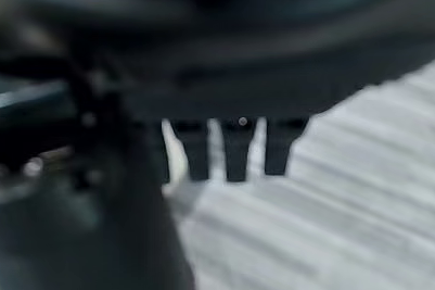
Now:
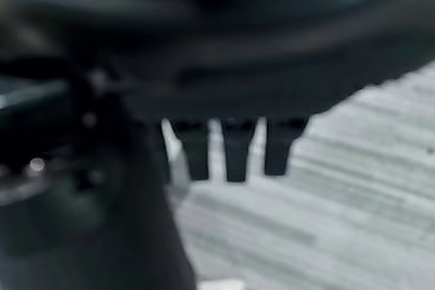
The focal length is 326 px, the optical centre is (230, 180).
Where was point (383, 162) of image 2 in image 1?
[392, 199]
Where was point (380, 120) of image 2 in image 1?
[393, 155]
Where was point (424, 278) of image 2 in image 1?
out of view
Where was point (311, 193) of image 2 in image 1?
[317, 224]
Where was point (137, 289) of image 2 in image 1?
on the gripper
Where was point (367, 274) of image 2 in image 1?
out of view
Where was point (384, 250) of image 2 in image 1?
out of view
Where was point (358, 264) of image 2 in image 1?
out of view
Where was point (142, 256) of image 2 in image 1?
on the gripper
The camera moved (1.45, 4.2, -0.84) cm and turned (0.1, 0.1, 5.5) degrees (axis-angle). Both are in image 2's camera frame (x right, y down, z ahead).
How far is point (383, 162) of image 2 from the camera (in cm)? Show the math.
Same point in image 1: (392, 199)
Lens distortion: small
Without the rotation = (392, 199) rotated by (-0.1, -0.1, -5.5) degrees = (392, 184)
Parallax in y = 184 - 162 = 22 px
Pixels from centre = 184 - 180 = 4 px
Depth = (focal length * move down - pixels from centre * move ahead) / parallax = (326 * 4.2 - 4 * (-0.84)) / 22 = (1369.2 - (-3.36)) / 22 = 1372.56 / 22 = 62.4 cm
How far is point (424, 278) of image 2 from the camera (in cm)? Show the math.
Same point in image 1: out of view, so can't triangulate
Estimated depth ~ 55.7 cm
